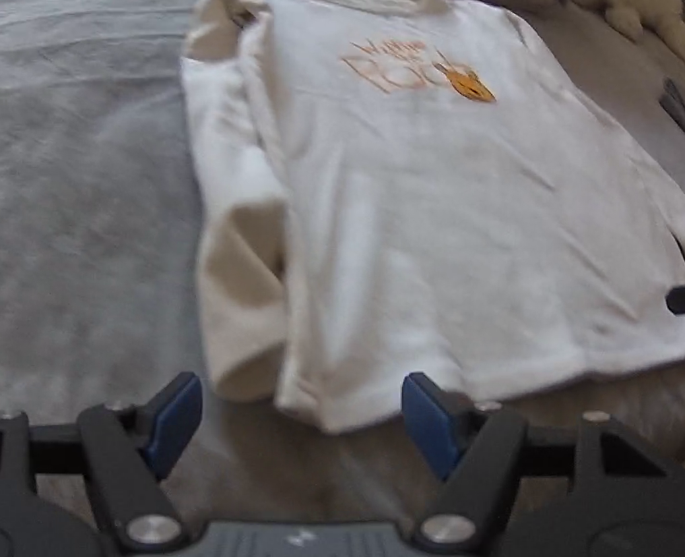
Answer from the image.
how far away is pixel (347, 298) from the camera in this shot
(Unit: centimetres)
24.3
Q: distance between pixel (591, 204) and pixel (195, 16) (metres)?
0.348
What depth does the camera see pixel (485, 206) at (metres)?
0.319
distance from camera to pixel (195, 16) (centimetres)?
35.6
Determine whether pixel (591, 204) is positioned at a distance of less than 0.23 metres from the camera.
no
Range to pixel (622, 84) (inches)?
21.9
